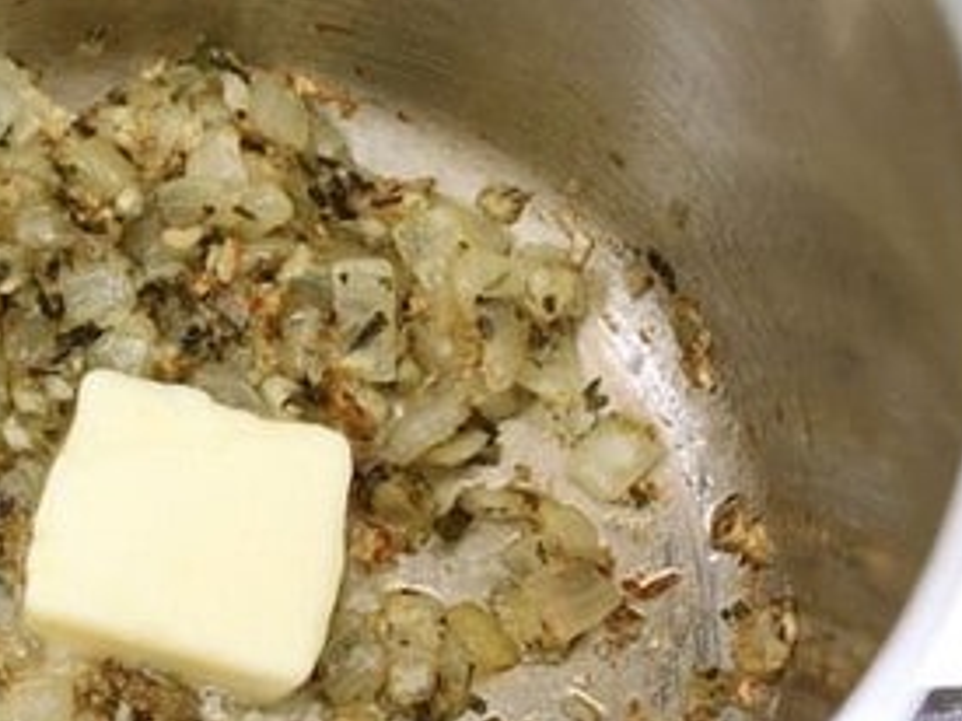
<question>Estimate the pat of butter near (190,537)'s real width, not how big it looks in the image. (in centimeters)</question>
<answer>Just about 3.7 cm.</answer>
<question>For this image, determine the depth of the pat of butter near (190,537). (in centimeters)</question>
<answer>The camera is 41.8 cm from the pat of butter near (190,537).</answer>
